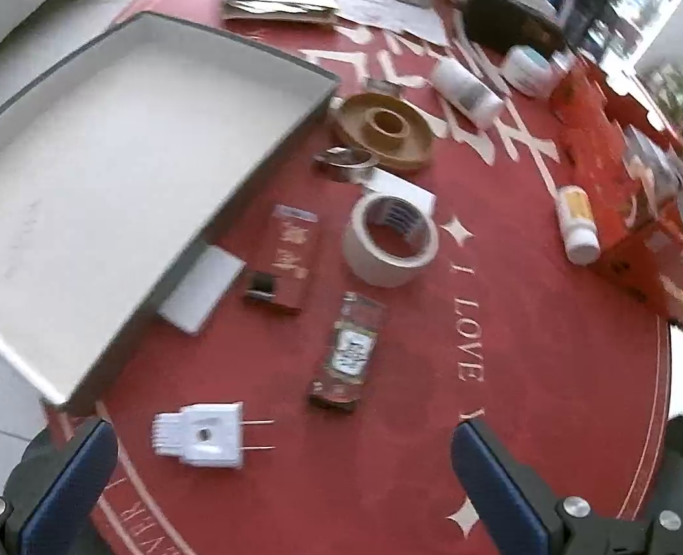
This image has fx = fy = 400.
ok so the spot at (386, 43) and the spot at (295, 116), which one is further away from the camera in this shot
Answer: the spot at (386, 43)
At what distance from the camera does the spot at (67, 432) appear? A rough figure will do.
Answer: 16 centimeters
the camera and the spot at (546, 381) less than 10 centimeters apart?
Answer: no
